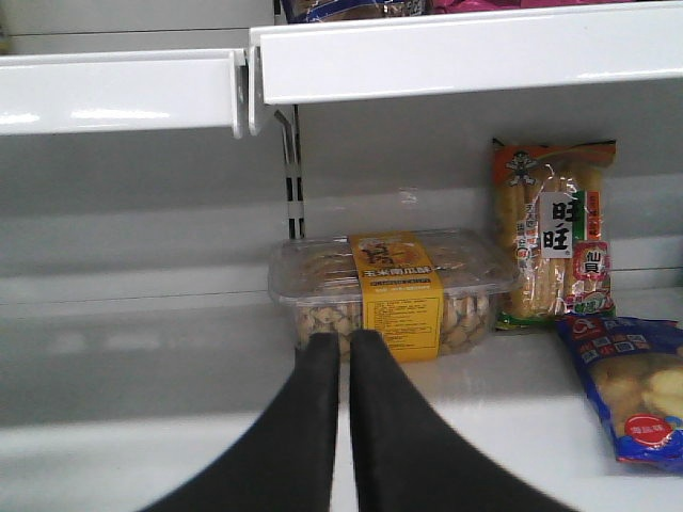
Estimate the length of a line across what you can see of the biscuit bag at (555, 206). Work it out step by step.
Physical size ≈ 17.9 cm
Opposite edges: (553, 146), (559, 314)
Size in pixels = √((559 − 553)² + (314 − 146)²) = 168 px
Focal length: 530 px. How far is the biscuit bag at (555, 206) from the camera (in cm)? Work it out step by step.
Depth = focal length × physical size ÷ size in pixels = 530 × 17.9 ÷ 168 = 56.5 cm
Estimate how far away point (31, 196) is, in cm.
59.3
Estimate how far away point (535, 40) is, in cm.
20.8
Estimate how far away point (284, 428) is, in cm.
7.7
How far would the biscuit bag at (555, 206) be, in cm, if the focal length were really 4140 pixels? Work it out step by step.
Depth = focal length × physical size ÷ size in pixels = 4140 × 17.9 ÷ 168 = 441.1 cm
